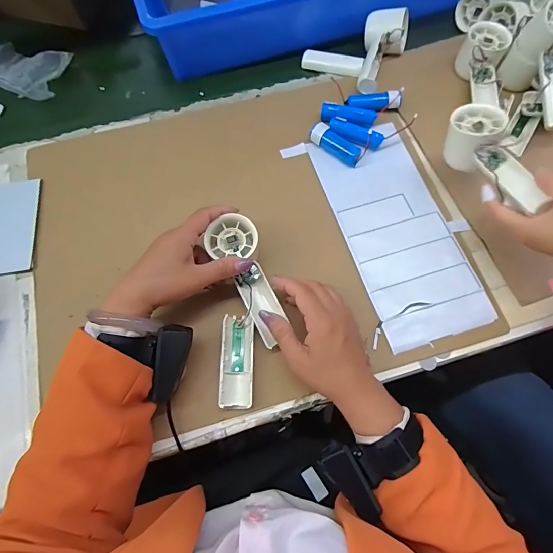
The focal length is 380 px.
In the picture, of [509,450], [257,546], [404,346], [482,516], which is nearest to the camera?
[257,546]

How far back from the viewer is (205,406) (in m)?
0.39

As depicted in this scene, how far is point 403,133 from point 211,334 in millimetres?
368

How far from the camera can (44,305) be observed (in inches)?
17.93

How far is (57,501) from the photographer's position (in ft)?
0.98

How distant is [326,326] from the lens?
0.36 meters

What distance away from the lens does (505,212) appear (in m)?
0.38

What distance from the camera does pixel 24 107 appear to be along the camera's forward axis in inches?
22.90

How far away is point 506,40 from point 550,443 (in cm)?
57.8

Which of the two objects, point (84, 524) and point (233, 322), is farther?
point (233, 322)

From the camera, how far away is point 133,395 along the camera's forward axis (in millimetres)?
339

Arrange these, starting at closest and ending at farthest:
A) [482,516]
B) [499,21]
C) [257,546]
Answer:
[257,546] < [482,516] < [499,21]

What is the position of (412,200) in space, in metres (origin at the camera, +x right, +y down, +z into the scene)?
(0.174, -0.097, 0.481)

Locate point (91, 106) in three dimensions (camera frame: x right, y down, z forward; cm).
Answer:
(-32.5, -29.8, 66.0)

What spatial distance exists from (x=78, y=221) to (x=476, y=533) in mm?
552

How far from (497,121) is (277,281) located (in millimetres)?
299

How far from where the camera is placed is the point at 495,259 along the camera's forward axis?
17.78 inches

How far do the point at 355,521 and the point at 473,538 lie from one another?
0.10 m

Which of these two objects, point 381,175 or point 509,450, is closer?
point 381,175

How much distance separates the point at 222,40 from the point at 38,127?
32.5cm

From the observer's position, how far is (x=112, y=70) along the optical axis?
677 millimetres

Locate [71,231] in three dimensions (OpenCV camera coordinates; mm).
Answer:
(-271, -60, 499)
